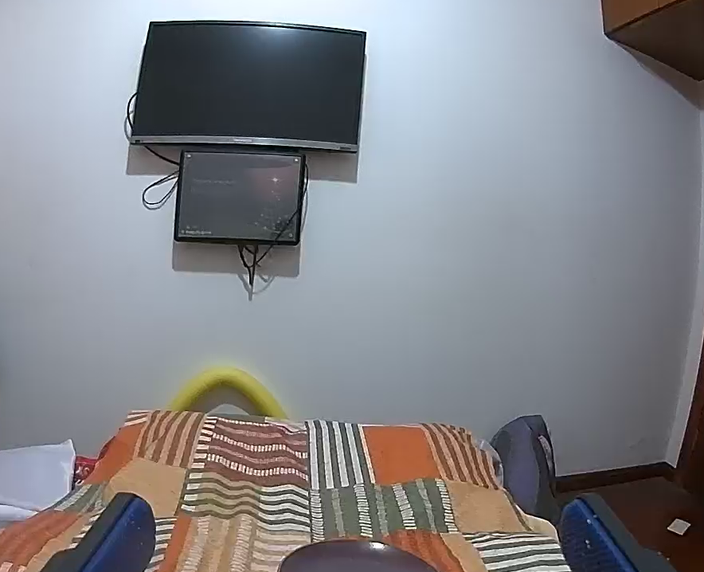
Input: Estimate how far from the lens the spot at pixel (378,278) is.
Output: 164.8 cm.
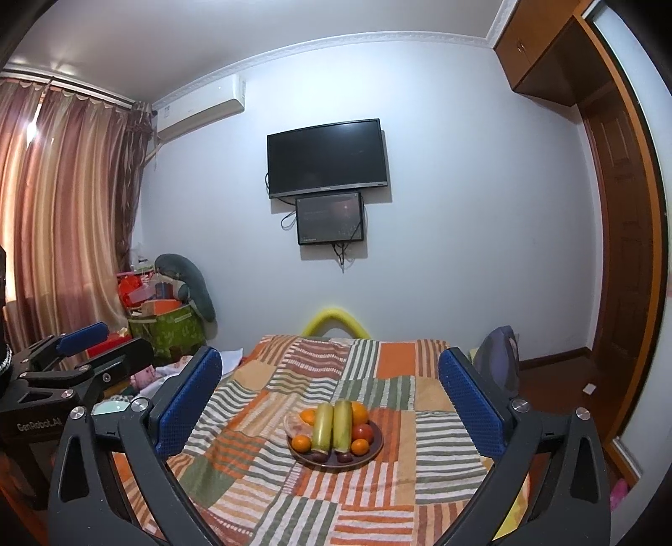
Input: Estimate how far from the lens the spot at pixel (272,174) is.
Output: 150.5 cm.
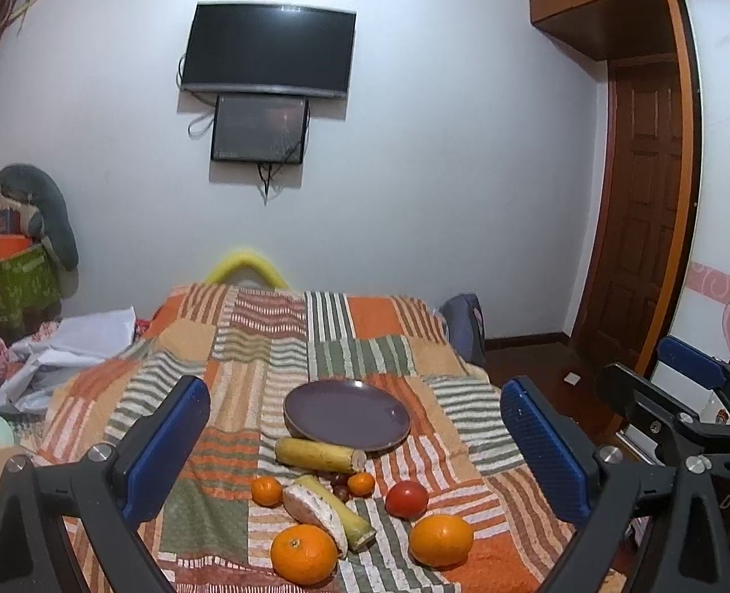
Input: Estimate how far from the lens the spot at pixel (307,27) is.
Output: 116.4 cm.
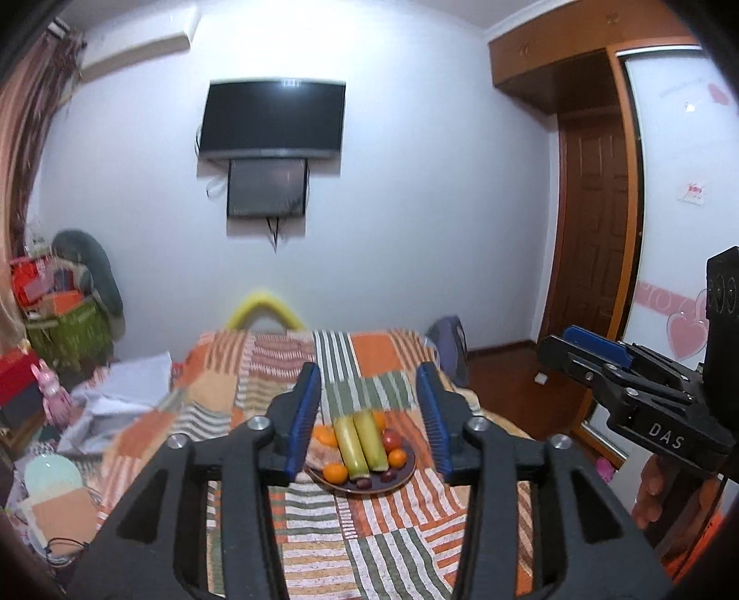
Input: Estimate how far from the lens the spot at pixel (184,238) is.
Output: 121.7 cm.
